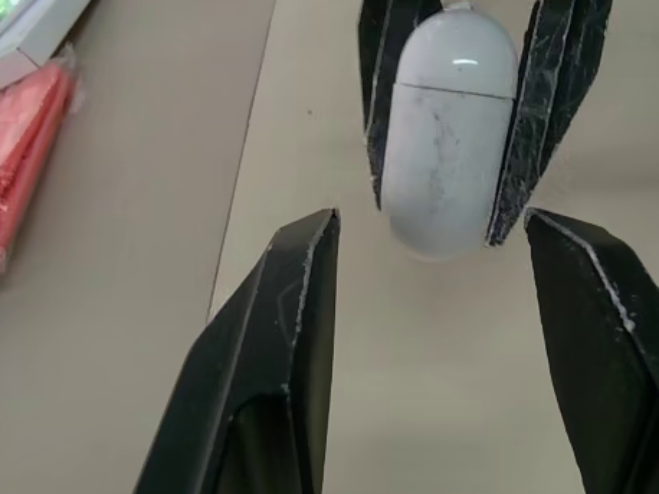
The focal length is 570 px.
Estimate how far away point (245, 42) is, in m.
0.35
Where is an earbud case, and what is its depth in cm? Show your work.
Pixel: (449, 128)
Endpoints: (422, 252), (470, 10)
Span in the image = √((470 - 422)² + (252 - 10)²) = 247 px
Physical span ≈ 4.6 cm
Distance = focal length · physical span / span in the image = 570 · 4.6 / 247 = 10.6 cm
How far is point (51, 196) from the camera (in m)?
0.35
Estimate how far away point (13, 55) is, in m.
0.44
